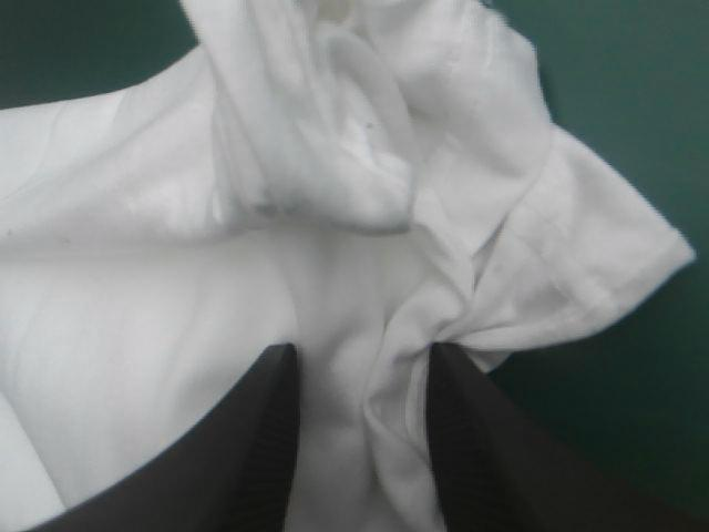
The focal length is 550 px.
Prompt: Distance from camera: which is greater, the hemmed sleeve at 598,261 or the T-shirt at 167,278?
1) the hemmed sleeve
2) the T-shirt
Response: 2

